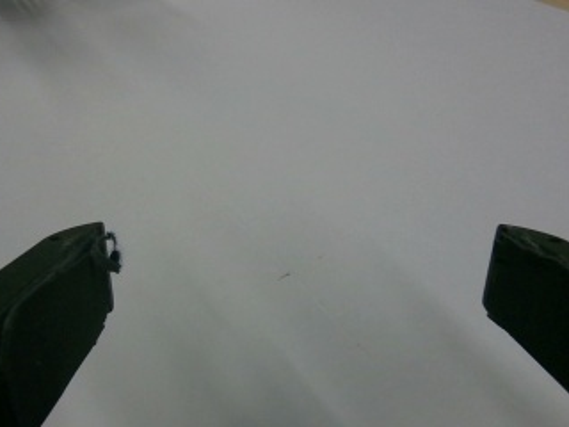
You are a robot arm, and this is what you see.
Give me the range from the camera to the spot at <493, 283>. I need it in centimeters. 8.7 cm
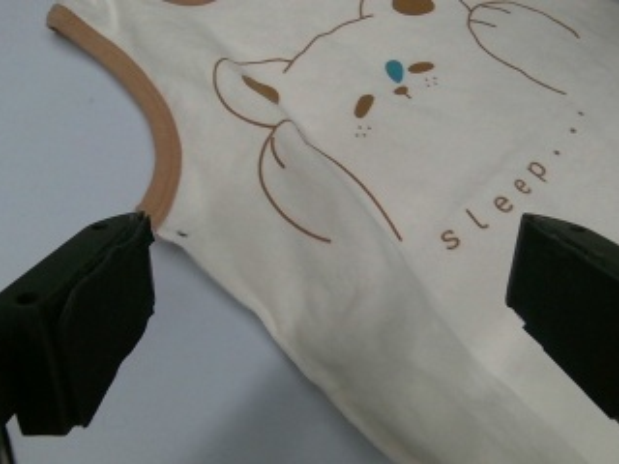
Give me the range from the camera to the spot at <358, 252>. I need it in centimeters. 17.0 cm
